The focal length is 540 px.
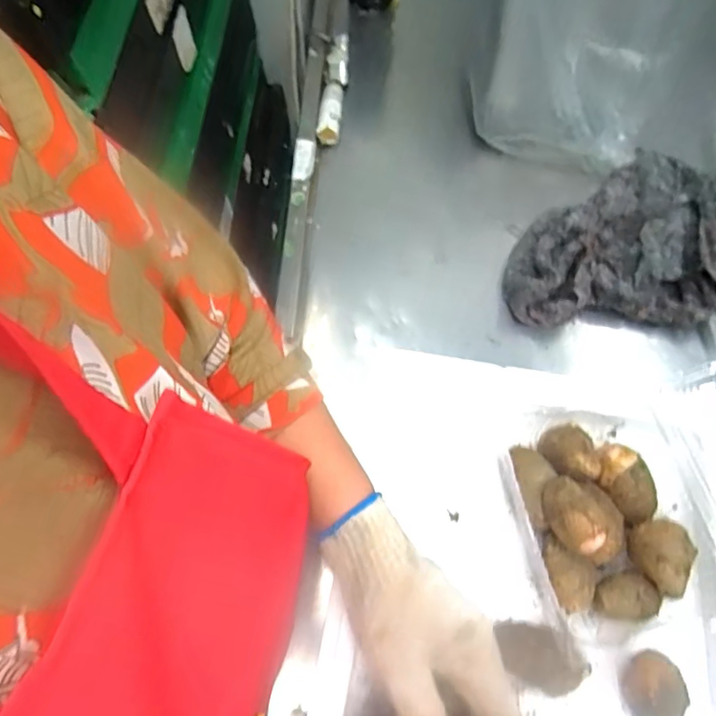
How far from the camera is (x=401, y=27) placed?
2.437ft

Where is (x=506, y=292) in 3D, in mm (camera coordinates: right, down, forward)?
(149, -66, 544)

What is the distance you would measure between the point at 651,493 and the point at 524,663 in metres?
0.155

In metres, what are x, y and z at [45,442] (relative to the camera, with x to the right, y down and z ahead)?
(-0.097, 0.026, 0.169)

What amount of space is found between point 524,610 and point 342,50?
66.9 centimetres

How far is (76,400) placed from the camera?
0.534 ft

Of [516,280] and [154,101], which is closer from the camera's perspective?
[154,101]

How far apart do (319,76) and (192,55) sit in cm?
25.5

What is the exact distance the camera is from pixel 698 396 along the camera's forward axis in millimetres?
428

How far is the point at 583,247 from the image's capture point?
1.731 ft

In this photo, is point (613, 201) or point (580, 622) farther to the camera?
point (613, 201)

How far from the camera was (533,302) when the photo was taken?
0.515m

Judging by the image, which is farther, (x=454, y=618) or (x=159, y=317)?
(x=454, y=618)

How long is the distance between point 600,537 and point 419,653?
0.155 m

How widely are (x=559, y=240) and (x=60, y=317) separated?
1.579 ft

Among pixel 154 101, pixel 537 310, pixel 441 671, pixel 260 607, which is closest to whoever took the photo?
pixel 260 607

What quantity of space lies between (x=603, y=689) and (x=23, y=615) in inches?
14.70

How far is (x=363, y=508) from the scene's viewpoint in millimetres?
318

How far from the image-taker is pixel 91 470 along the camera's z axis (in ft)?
0.582

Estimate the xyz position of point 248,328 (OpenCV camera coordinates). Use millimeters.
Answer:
(-69, -19, 339)

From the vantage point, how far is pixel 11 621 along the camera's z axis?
0.158 metres

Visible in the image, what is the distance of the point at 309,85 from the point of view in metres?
0.716

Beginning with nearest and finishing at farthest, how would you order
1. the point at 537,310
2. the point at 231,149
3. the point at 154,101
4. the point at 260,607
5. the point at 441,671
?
the point at 260,607 < the point at 441,671 < the point at 154,101 < the point at 537,310 < the point at 231,149
